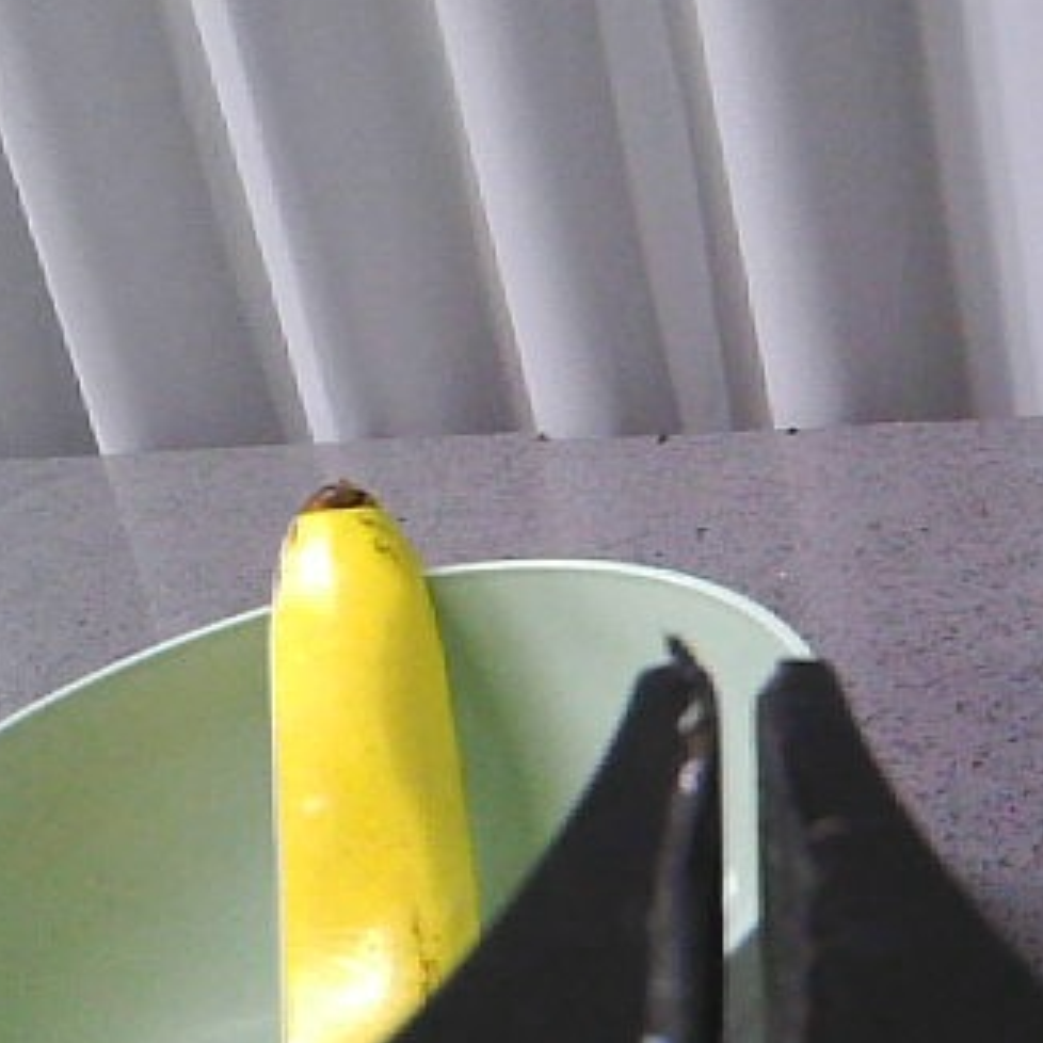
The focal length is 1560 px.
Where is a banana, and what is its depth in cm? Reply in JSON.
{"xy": [372, 817], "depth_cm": 32.7}
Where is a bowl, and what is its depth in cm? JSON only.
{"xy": [33, 958], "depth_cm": 33.0}
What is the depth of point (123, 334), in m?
0.87
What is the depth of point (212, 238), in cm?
82.9
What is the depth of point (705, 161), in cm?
72.1
